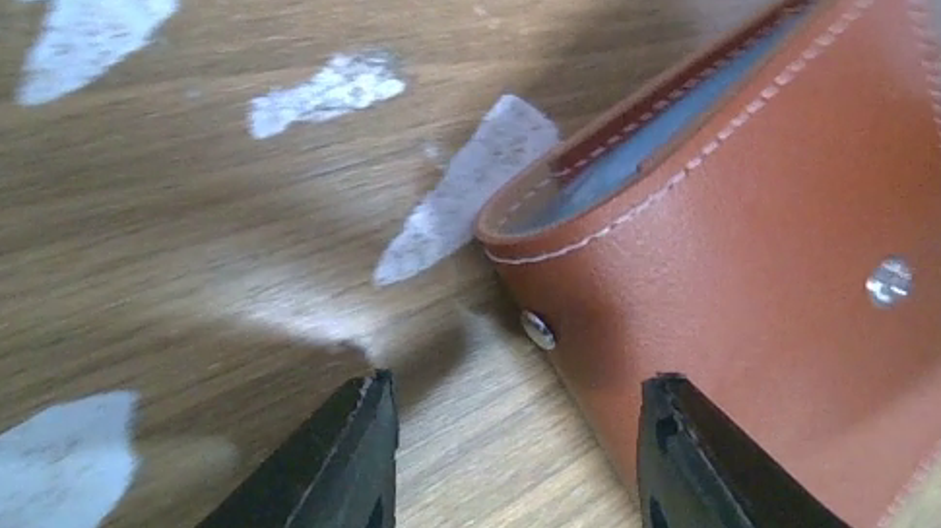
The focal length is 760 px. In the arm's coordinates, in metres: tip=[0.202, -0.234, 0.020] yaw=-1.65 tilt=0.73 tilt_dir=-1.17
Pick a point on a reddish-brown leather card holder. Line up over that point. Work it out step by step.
Reddish-brown leather card holder: pixel (755, 231)
Spot straight below the gripper: (456, 389)
Gap right in the image ≈ 0.034 m
Gap up in the image ≈ 0.021 m
Image right, in the arm's axes = (cos(yaw), sin(yaw)) = (cos(-1.65), sin(-1.65)) = (-0.079, -0.997)
Image up, in the arm's axes = (-sin(yaw), cos(yaw)) = (0.997, -0.079)
Move = gap right · image right + gap up · image up = 0.034 · (-0.079, -0.997) + 0.021 · (0.997, -0.079) = (0.018, -0.036) m
New position = tip + move = (0.202, -0.234) + (0.018, -0.036) = (0.220, -0.270) m
Distance to move = √(0.018² + (-0.036)²) = 0.040 m
Lined up already (within 0.02 m)? 0.040 ≥ 0.02, so no
